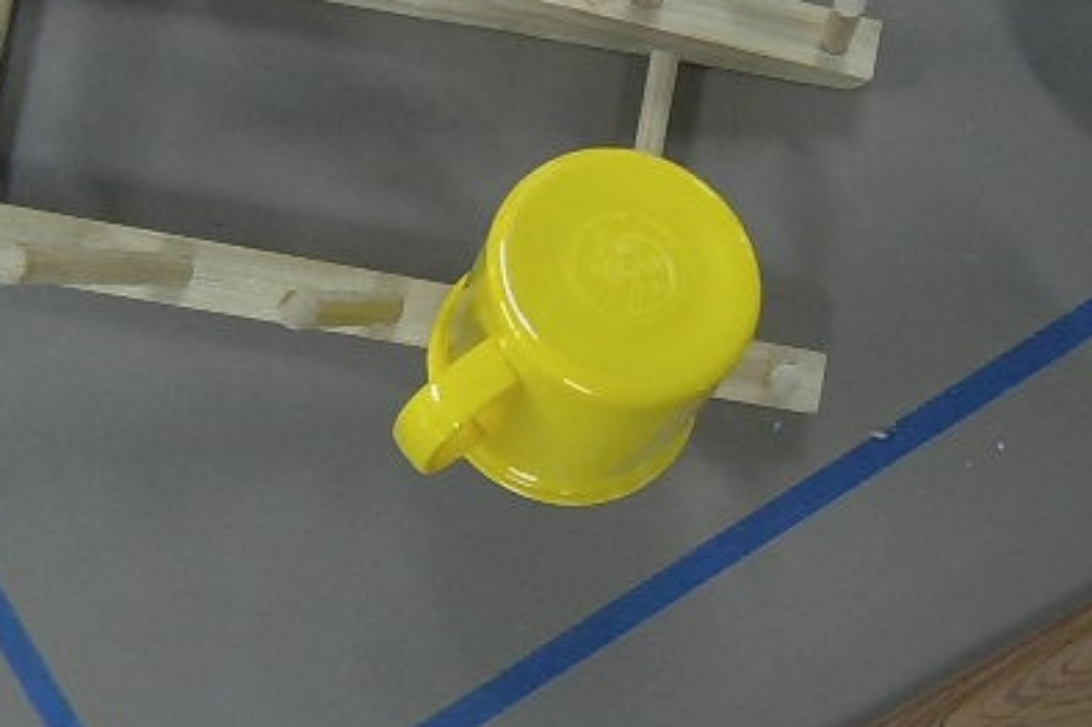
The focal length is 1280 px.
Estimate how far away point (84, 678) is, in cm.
40.2
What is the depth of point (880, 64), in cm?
39.9
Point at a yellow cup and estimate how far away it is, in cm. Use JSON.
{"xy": [598, 322], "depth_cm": 28.8}
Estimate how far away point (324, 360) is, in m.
0.404
